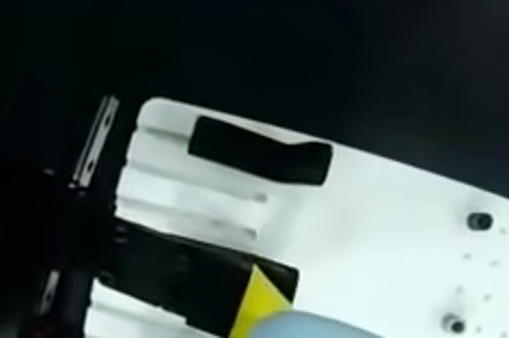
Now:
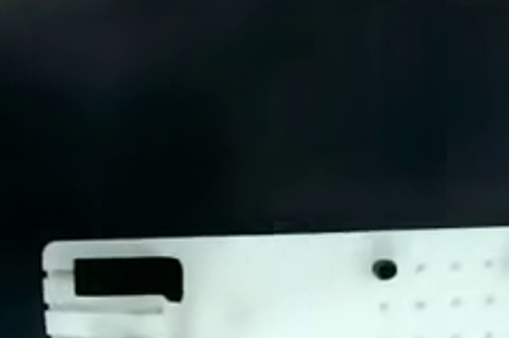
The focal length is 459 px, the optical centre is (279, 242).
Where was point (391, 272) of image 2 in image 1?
[482, 226]
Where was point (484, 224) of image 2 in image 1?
out of view
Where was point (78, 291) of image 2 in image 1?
[191, 152]
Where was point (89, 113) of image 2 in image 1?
out of view
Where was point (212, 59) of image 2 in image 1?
out of view
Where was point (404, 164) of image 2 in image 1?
[506, 142]
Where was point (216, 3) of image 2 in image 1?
out of view
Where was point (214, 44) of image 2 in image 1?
out of view
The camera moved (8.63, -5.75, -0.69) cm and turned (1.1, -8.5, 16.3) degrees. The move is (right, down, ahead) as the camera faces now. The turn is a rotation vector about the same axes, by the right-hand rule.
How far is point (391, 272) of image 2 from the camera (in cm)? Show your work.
Match in image 1: (482, 226)
Lens distortion: too large to triangulate
Depth by eye: about 22.8 cm
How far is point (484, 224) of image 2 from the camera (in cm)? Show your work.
Match in image 1: out of view, so can't triangulate
Depth by eye: about 23.7 cm
